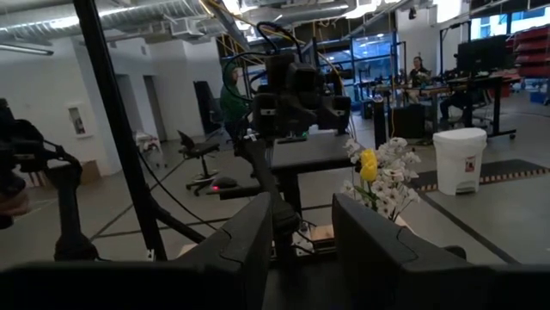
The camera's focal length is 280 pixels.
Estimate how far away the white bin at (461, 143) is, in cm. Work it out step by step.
Physical size ~ 61.9 cm
Edges: (459, 129), (465, 191)
Size in the image = sqrt((465 - 459)**2 + (191 - 129)**2) = 62 px
Distance = focal length * physical size / size in the image = 280 * 61.9 / 62 = 279.5 cm
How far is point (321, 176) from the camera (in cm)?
380.1
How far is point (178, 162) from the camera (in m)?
5.423
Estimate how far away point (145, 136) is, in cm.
520.0
